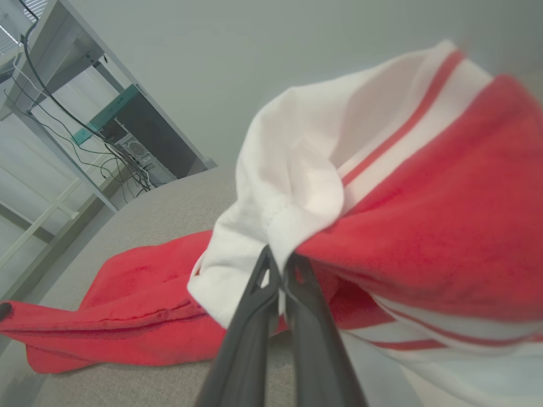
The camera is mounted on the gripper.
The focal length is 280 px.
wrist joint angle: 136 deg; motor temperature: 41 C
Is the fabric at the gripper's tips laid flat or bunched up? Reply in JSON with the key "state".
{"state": "bunched up"}
Estimate depth: the green-edged box at (100,121). I need it in metres. Digits only.
1.03
When you look at this picture and think about how far things are from the camera, which would you say is nearer, the point at (152,87) or the point at (99,95)?
point at (152,87)
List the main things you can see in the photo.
red and white cloth, gripper, grey surface, dark box with cables, metal frame, pale wall
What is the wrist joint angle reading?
136 deg
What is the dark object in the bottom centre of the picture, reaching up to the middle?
It is the robot's gripper, with two dark fingers.
